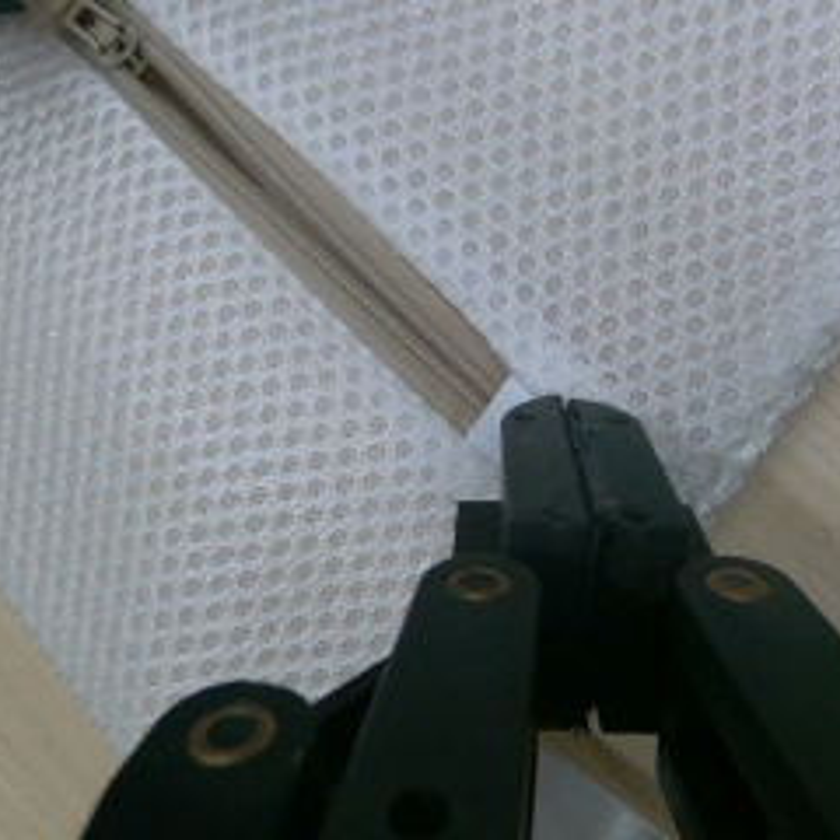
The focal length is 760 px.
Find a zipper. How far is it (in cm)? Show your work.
Pixel: (285, 194)
Endpoints: (245, 219), (302, 162)
Size in pixels = √((302 − 245)² + (219 − 162)²) = 81 px
True size ≈ 1.4 cm
Depth = focal length × true size / size in pixels = 760 × 1.4 / 81 = 13.1 cm
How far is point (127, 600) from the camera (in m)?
0.126
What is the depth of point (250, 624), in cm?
11.8
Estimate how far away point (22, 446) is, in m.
0.132
